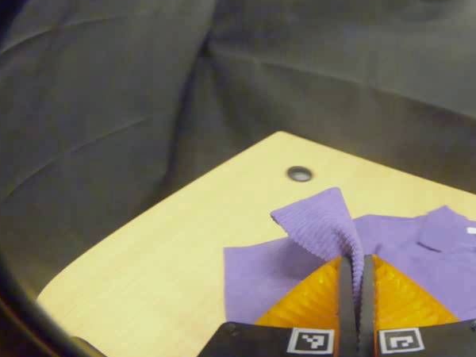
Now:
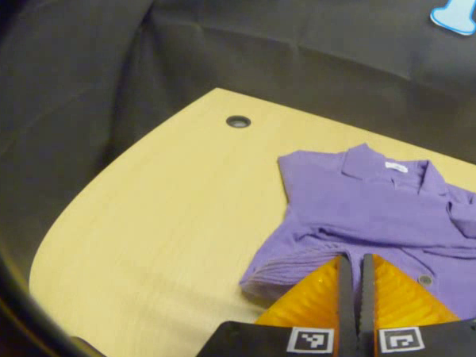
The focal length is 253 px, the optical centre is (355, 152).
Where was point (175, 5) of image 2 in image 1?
[232, 37]
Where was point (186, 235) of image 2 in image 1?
[214, 312]
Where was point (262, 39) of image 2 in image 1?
[327, 76]
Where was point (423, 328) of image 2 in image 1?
on the gripper
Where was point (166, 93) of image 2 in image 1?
[226, 130]
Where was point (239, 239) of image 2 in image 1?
hidden
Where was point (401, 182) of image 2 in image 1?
out of view
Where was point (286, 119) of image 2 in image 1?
[356, 170]
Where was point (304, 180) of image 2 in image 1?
hidden
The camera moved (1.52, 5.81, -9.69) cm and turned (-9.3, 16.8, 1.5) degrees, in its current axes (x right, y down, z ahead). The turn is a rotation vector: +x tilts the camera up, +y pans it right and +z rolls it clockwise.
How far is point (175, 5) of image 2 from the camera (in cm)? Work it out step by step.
Match in image 1: (232, 37)
Lens distortion: too large to triangulate
Depth by eye ≈ 58.2 cm
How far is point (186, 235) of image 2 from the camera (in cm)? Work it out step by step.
Match in image 1: (214, 312)
Lens distortion: too large to triangulate
Depth by eye ≈ 28.3 cm
